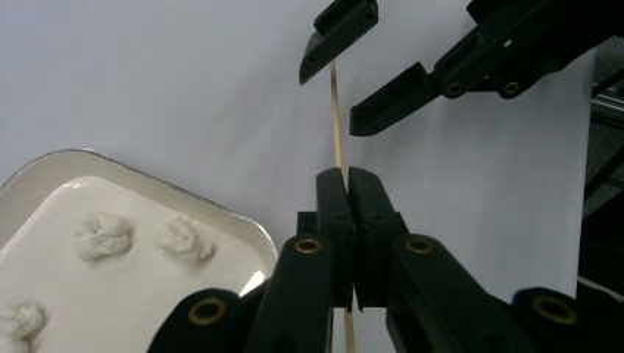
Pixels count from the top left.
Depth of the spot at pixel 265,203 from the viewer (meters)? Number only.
0.174

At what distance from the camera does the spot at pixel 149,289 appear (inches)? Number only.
6.0

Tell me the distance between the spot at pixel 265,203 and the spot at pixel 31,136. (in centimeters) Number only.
15.5

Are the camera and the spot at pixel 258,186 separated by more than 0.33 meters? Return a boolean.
false

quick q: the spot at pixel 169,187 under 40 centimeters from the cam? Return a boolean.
true

